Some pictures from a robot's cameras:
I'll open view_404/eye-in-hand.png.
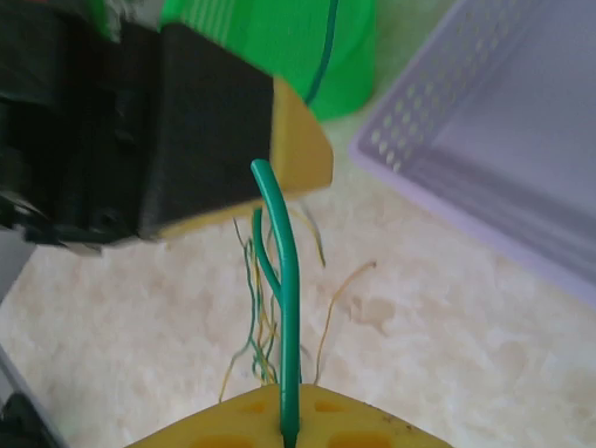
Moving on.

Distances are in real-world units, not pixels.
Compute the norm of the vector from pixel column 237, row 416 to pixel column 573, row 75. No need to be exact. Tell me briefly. That's roughly 40 cm.
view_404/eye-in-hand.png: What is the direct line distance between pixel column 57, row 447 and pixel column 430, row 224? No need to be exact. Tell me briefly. Approximately 45 cm.
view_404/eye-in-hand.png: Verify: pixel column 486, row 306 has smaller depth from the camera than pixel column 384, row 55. yes
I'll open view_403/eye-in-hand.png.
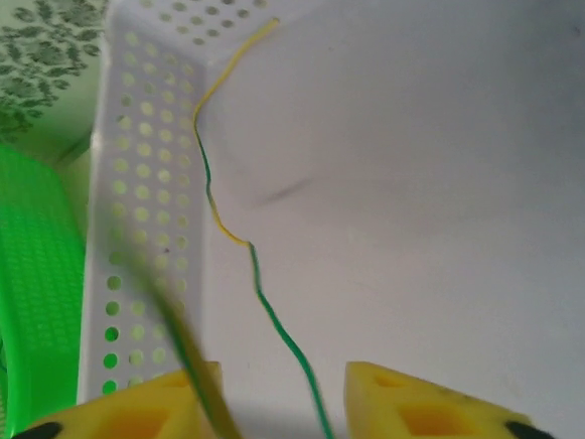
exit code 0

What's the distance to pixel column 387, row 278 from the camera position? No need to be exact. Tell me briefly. It's about 20 cm away.
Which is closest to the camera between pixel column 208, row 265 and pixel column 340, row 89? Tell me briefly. Pixel column 340, row 89 is closest.
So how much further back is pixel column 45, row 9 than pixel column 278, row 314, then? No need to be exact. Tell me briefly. Pixel column 45, row 9 sits 8 cm further back.
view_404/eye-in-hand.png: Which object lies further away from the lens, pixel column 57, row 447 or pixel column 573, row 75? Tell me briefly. That would be pixel column 57, row 447.
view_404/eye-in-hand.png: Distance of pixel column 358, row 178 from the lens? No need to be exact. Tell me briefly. 43 cm, roughly.
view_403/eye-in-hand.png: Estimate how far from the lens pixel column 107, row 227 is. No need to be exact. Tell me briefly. Roughly 23 cm.
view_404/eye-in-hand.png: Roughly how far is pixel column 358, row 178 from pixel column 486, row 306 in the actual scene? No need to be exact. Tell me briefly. 16 cm or so.
